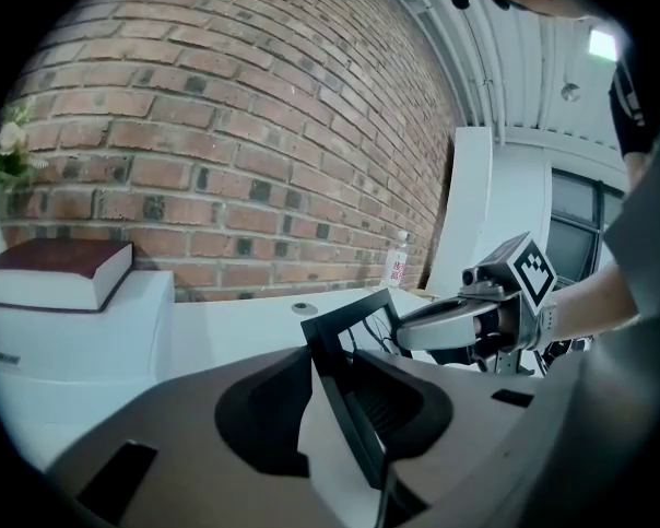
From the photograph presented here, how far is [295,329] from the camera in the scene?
0.281 meters

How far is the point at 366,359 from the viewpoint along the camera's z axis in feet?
0.280

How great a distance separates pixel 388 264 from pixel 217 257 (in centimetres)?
47.3

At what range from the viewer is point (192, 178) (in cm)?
22.3

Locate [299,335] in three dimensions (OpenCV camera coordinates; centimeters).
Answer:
(-5.2, 12.3, 27.0)

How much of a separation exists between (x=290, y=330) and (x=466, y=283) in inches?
11.01

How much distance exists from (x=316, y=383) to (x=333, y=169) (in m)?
0.457

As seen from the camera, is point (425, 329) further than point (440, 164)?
No

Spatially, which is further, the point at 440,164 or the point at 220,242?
the point at 440,164

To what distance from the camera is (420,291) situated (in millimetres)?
1028

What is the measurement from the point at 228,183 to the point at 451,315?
38.8 cm

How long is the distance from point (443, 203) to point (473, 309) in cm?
128.9

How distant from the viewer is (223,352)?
18.8cm

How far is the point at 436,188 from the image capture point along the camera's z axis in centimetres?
90.4

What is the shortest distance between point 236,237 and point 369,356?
0.321 meters

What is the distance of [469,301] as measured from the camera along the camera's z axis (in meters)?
0.147

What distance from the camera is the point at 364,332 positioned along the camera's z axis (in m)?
0.122

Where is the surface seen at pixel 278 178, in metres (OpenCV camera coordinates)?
(-0.112, -0.182, 0.323)

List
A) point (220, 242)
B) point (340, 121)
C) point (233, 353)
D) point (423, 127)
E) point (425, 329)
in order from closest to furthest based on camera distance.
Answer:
point (425, 329) → point (233, 353) → point (220, 242) → point (340, 121) → point (423, 127)

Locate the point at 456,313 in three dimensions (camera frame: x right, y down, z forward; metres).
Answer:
(0.119, 0.047, 0.130)

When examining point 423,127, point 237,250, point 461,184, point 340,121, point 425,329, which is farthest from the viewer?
point 461,184

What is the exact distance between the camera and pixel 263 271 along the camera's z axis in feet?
1.190

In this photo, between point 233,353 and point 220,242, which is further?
point 220,242
